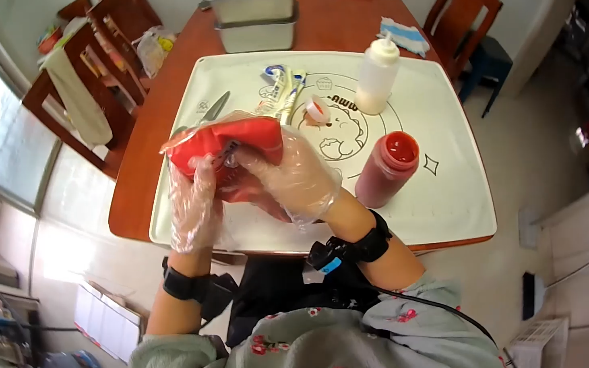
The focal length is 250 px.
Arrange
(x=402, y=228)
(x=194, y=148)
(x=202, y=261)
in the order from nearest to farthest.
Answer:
(x=194, y=148), (x=202, y=261), (x=402, y=228)

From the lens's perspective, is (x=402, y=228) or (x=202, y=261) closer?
(x=202, y=261)

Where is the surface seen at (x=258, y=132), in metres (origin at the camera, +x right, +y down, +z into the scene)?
(-0.029, -0.041, 0.194)

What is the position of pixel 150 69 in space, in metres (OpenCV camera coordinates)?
(-0.717, -0.563, 0.983)

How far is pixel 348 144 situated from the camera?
47.5 cm

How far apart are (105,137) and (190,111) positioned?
1.974 feet

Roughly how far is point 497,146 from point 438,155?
173.1 cm

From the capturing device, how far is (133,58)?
1.000 meters

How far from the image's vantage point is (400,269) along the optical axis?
0.941 ft

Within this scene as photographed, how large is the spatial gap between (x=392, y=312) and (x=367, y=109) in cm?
38.8

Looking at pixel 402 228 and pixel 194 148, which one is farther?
pixel 402 228

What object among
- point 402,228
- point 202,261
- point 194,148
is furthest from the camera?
point 402,228

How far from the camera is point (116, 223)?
41.4 cm

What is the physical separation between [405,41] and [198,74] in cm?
60.2

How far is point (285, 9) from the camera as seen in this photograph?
1.601ft

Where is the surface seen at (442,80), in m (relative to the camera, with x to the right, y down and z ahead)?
(0.410, -0.280, 0.549)

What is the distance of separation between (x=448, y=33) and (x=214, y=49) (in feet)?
4.672

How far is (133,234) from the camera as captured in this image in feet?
1.339

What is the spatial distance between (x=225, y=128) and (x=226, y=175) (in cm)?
6.2

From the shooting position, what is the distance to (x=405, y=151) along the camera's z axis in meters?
0.300

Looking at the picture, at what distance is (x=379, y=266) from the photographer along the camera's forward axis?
0.292m

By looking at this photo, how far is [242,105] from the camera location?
20.52 inches
